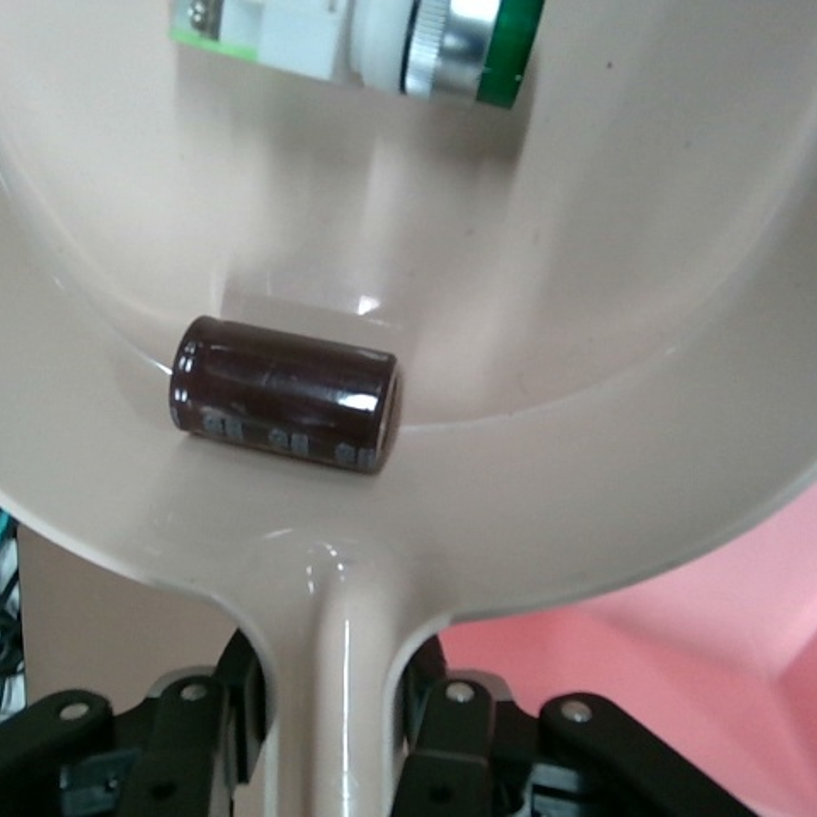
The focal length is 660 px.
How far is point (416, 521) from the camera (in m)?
0.168
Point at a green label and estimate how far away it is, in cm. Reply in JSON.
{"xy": [511, 51], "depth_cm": 13.7}
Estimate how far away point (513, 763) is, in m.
0.107
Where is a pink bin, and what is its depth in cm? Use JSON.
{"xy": [715, 683], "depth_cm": 41.6}
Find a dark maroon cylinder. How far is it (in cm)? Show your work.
Position in the image: (285, 392)
Edges: (271, 452), (297, 335)
Size in pixels = sqrt((297 - 271)^2 + (452 - 335)^2) = 120 px
True size: about 3.1 cm
Distance from the camera = focal length * true size / size in pixels = 660 * 3.1 / 120 = 17.1 cm
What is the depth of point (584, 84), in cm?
16.0
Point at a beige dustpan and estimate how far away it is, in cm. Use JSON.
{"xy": [679, 339], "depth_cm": 16.8}
